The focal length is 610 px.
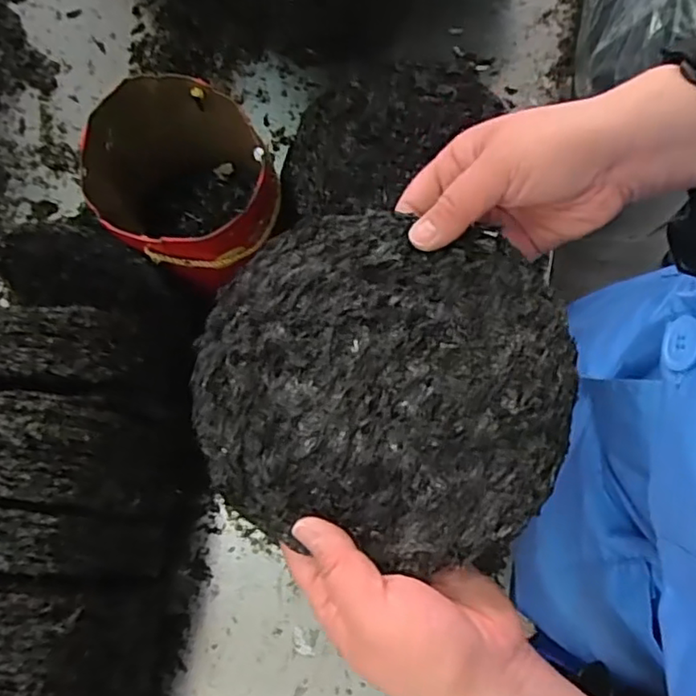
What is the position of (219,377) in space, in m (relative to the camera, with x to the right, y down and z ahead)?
(-0.070, 0.016, 0.331)

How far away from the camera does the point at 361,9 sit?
66.3 centimetres

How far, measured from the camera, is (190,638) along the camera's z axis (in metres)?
0.619

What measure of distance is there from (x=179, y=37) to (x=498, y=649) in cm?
74.4

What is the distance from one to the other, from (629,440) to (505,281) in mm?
114

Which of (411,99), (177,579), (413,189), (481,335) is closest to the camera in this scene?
(481,335)

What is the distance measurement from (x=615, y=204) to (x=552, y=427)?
130 mm

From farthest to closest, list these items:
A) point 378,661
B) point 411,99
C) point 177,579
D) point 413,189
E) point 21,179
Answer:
point 21,179
point 177,579
point 411,99
point 413,189
point 378,661

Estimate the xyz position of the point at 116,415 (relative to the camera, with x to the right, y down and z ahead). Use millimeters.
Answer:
(-187, 55, 491)

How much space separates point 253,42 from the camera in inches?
29.18

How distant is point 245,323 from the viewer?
13.25 inches

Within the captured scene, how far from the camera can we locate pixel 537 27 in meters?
0.748

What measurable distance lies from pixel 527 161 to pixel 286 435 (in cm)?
18.5

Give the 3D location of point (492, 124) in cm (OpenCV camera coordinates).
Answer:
(7.9, -12.2, 33.2)

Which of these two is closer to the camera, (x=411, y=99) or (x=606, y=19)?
(x=411, y=99)

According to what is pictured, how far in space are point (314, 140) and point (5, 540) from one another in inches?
15.93

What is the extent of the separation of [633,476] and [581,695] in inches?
4.50

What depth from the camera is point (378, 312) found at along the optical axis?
1.043 feet

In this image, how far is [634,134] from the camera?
0.303 meters

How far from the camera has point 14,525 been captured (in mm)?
448

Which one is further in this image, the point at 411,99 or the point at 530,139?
the point at 411,99

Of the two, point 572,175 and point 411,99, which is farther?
point 411,99

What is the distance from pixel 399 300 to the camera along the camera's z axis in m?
0.323
